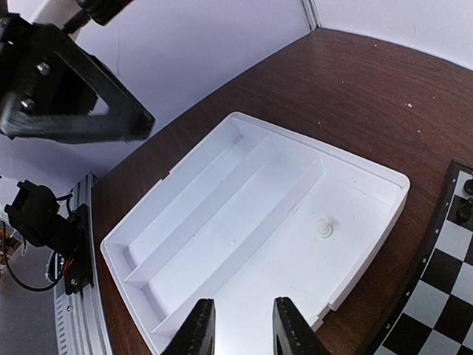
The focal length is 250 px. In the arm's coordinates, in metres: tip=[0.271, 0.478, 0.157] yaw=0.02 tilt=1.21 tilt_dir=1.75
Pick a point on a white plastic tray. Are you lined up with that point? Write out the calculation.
White plastic tray: at (222, 231)
Going straight down, the gripper lands at: (305, 337)
Offset right in the image ≈ -0.080 m
Offset up in the image ≈ 0.132 m
Image right, in the arm's axes = (cos(yaw), sin(yaw)) = (cos(0.02), sin(0.02)) = (1.000, 0.020)
Image up, in the arm's axes = (-sin(yaw), cos(yaw)) = (-0.020, 1.000)
Move = offset right × image right + offset up × image up = -0.080 × (1.000, 0.020) + 0.132 × (-0.020, 1.000) = (-0.083, 0.130) m
Goal = tip + move = (0.271, 0.478) + (-0.083, 0.130) = (0.188, 0.608) m
Length of the move = √((-0.083)² + 0.130²) = 0.154 m
Lined up (within 0.02 m)? 0.154 ≥ 0.02, so no
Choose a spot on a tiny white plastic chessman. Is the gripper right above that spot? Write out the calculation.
Tiny white plastic chessman: at (324, 228)
Going straight down, the gripper lands at: (305, 337)
Offset right in the image ≈ 0.034 m
Offset up in the image ≈ 0.102 m
Image right, in the arm's axes = (cos(yaw), sin(yaw)) = (cos(0.02), sin(0.02)) = (1.000, 0.020)
Image up, in the arm's axes = (-sin(yaw), cos(yaw)) = (-0.020, 1.000)
Move = offset right × image right + offset up × image up = 0.034 × (1.000, 0.020) + 0.102 × (-0.020, 1.000) = (0.032, 0.103) m
Goal = tip + move = (0.271, 0.478) + (0.032, 0.103) = (0.303, 0.581) m
Length of the move = √(0.032² + 0.103²) = 0.108 m
Lined up (within 0.02 m)? 0.108 ≥ 0.02, so no
